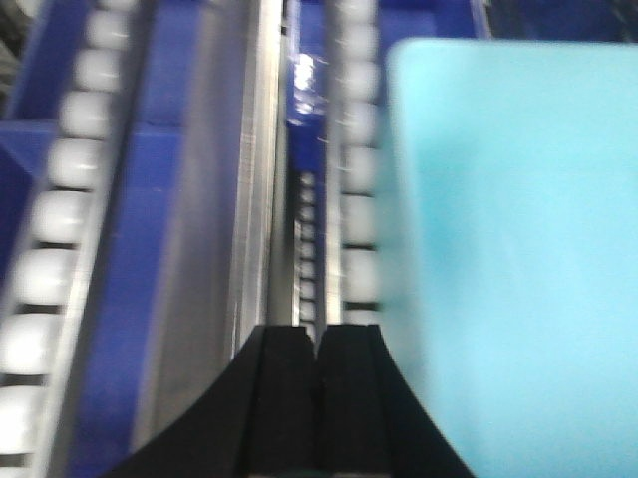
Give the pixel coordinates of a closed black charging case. not in frame
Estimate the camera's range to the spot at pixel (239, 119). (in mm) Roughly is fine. 289 millimetres
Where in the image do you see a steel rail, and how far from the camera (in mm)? (239, 200), 283 millimetres
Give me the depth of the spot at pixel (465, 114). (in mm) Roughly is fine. 265 millimetres
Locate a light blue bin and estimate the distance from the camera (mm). (518, 249), 280 millimetres
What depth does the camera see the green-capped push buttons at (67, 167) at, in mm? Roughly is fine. not in frame
